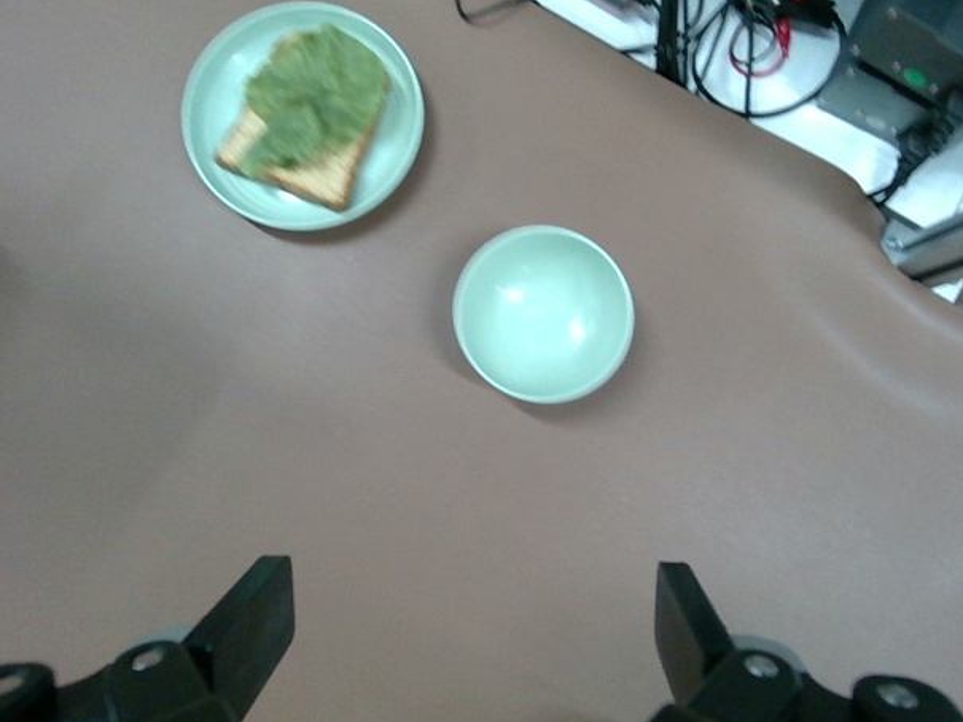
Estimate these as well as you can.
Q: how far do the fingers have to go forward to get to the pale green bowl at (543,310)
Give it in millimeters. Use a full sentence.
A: Projected onto the approach axis, the distance from the fingertips to the pale green bowl at (543,310) comes to 358 mm.
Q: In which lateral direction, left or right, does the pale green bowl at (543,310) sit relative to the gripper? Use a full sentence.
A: To reach the pale green bowl at (543,310), the hand has to go right.
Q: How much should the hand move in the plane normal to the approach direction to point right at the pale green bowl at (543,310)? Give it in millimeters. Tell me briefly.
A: Move the gripper 34 mm right and 73 mm up.
